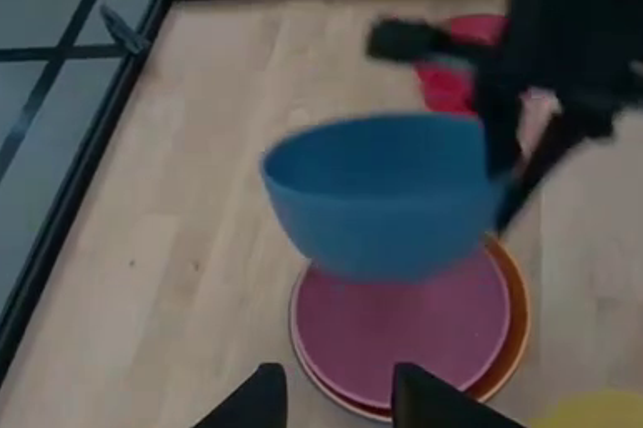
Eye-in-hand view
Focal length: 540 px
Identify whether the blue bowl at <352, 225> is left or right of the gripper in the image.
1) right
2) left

1) right

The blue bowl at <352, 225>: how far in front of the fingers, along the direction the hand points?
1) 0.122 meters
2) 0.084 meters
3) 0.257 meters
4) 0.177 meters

4) 0.177 meters

